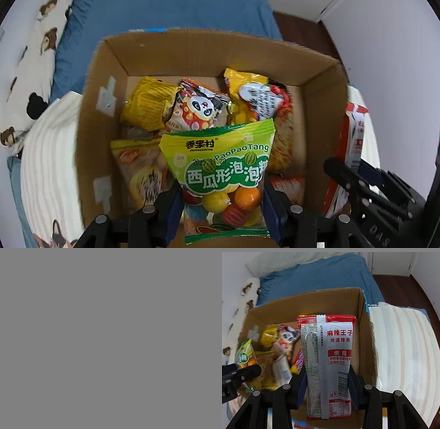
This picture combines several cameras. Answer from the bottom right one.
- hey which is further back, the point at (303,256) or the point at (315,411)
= point at (303,256)
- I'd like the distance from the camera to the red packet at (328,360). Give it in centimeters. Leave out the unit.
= 9.5
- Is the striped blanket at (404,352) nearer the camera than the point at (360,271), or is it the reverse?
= striped blanket at (404,352)
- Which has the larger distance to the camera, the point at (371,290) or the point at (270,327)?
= point at (371,290)
